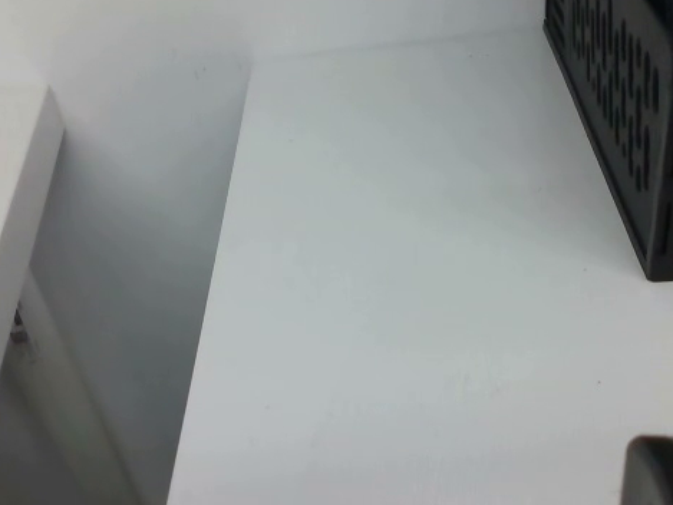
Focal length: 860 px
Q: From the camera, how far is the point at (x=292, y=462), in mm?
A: 336 millimetres.
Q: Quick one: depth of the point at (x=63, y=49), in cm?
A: 60 centimetres.
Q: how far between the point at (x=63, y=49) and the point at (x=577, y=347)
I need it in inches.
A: 16 inches.
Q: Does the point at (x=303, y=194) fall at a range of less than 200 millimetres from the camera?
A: Nope.
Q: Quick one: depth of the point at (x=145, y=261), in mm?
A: 716 millimetres.
